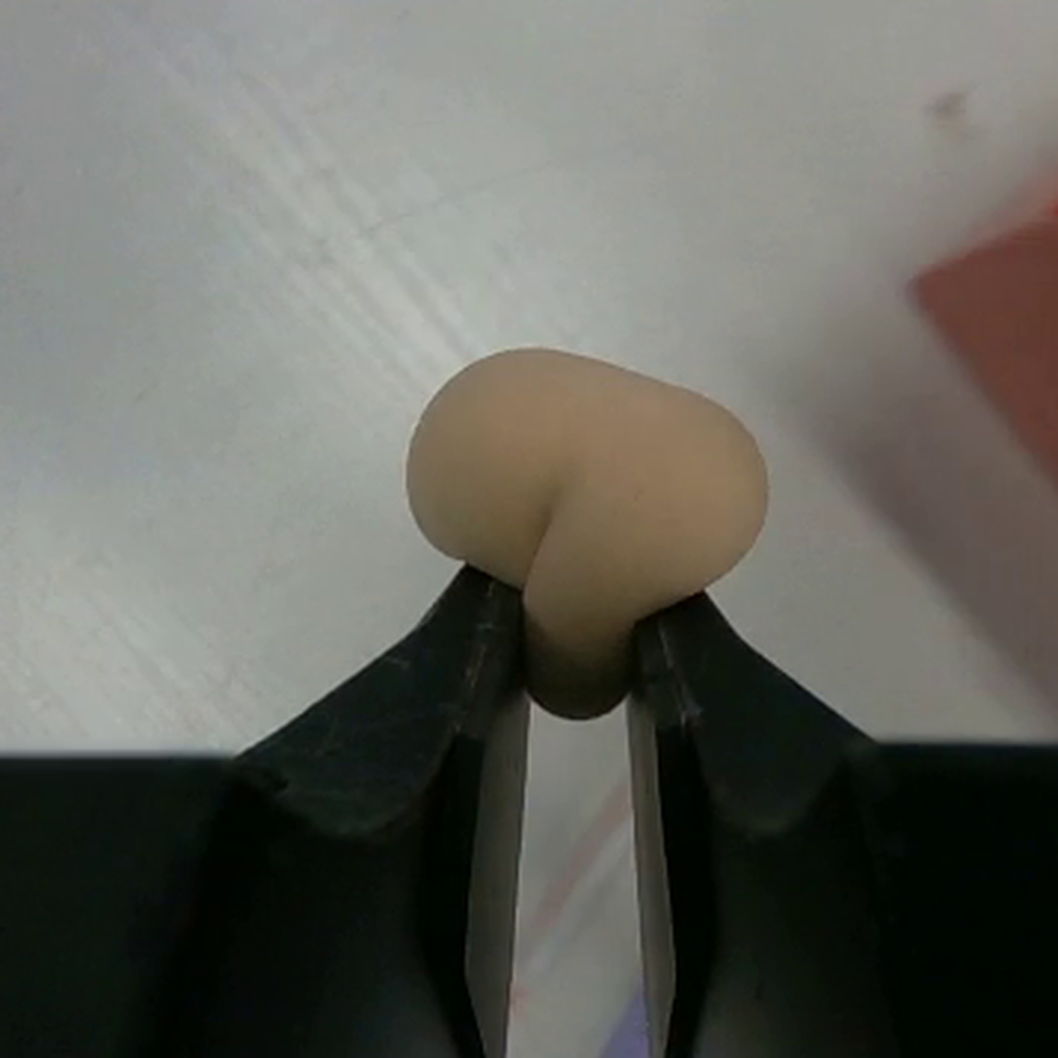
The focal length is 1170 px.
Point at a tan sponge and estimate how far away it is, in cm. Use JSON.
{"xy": [588, 490], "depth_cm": 12.0}
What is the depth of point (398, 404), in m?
0.27
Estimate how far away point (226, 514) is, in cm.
26.6
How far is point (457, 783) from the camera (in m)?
0.07
